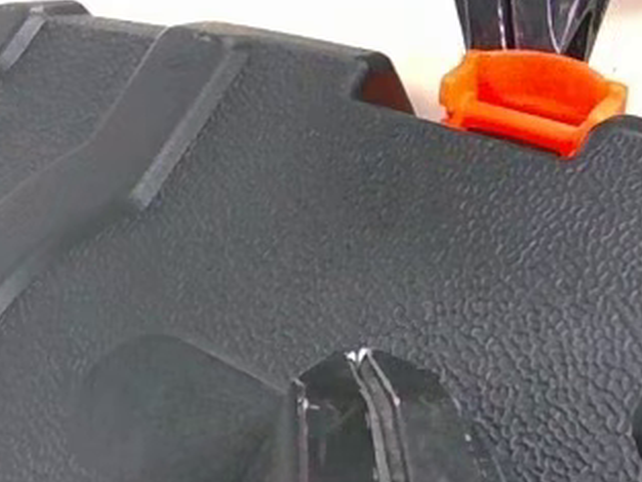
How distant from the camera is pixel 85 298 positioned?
4.99 inches

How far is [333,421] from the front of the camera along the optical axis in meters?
0.075

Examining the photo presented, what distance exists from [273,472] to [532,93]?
0.275 feet

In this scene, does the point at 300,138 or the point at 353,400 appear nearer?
the point at 353,400

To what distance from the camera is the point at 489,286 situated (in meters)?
0.112

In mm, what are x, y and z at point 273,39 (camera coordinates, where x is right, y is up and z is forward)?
(-8, 35, 148)

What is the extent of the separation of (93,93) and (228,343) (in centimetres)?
6.3

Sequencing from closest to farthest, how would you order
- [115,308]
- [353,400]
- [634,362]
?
[353,400]
[634,362]
[115,308]

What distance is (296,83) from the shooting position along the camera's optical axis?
14.1cm

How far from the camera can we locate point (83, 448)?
0.111 m

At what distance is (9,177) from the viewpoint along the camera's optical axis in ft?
0.480

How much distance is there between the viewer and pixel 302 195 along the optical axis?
127mm

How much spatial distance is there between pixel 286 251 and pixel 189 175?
0.024 m

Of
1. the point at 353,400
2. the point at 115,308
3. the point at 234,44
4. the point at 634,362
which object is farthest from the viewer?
the point at 234,44

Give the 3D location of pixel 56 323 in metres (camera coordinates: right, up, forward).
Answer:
(-0.042, -0.013, 0.125)

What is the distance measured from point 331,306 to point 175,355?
24 millimetres

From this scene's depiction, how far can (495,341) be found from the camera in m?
0.107

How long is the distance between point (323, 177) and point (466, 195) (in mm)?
23

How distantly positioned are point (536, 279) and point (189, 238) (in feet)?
0.174

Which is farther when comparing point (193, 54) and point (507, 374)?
point (193, 54)

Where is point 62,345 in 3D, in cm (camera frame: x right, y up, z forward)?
(-4.0, -1.6, 12.3)

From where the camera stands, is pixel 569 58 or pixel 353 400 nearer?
pixel 353 400

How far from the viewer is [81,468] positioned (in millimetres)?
109
